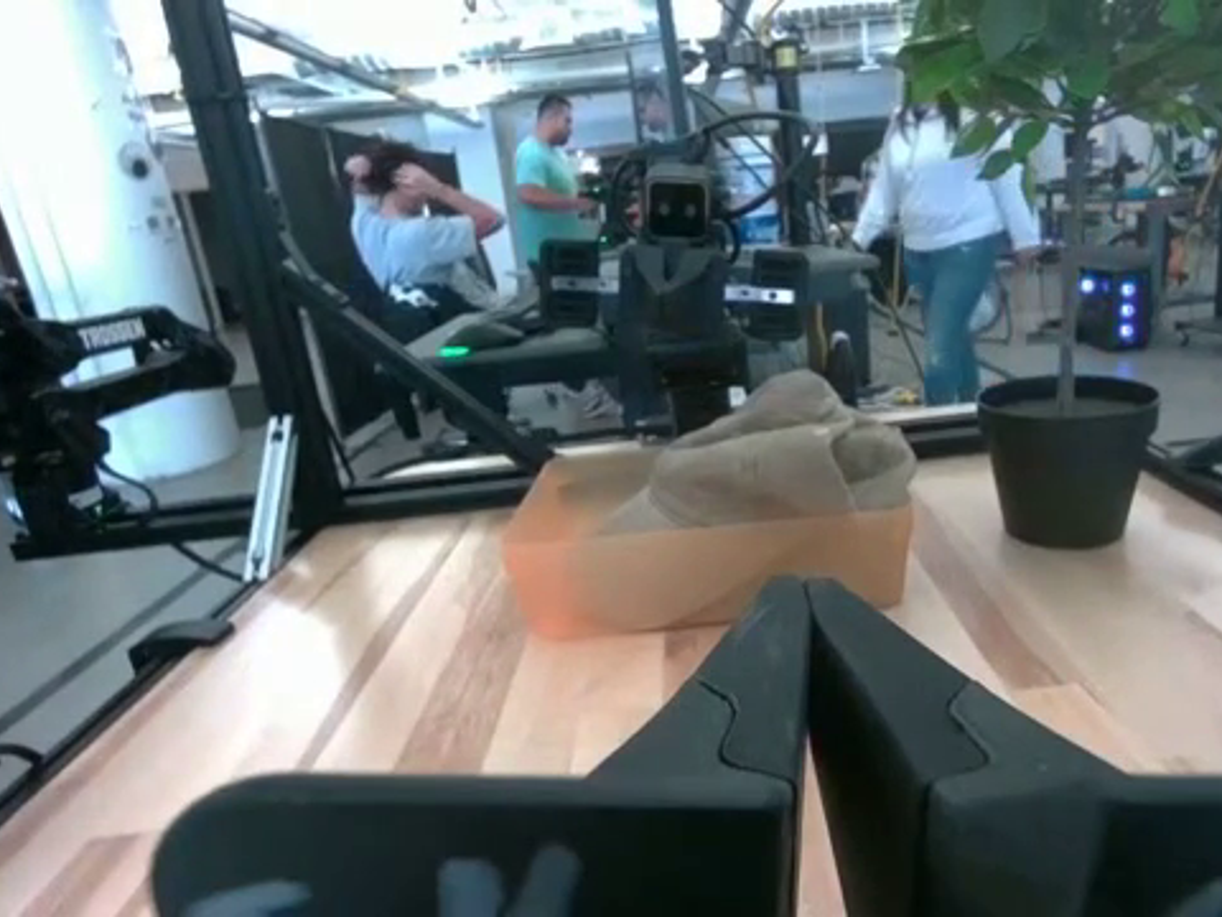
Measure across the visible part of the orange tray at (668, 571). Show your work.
Real size: about 24.3 cm
Edge pixels: (502, 554), (910, 514)
Apparent size = sqrt((910 - 502)^2 + (554 - 514)^2) = 410 px
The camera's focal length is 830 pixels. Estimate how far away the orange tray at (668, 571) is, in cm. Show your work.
Depth = focal length * real size / apparent size = 830 * 24.3 / 410 = 49.2 cm
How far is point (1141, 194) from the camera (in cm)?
431.1
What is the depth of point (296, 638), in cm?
55.6
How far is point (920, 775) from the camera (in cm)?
6.0
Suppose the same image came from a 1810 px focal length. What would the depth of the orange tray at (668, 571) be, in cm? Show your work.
Depth = focal length * real size / apparent size = 1810 * 24.3 / 410 = 107.3 cm
